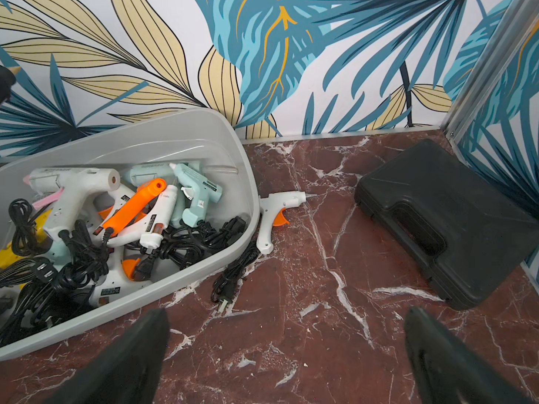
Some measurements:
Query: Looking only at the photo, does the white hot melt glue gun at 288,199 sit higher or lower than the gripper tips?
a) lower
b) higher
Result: b)
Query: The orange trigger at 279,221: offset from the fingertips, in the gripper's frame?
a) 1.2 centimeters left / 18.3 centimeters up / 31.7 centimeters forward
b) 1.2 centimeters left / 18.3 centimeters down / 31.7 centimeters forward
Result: b)
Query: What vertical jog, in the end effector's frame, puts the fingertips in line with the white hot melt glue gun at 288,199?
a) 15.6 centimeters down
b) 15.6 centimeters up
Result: a)
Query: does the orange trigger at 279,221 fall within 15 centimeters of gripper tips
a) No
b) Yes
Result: a)
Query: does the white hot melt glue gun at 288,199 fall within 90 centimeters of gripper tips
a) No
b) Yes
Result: b)
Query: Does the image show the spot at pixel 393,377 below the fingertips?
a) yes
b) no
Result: a)
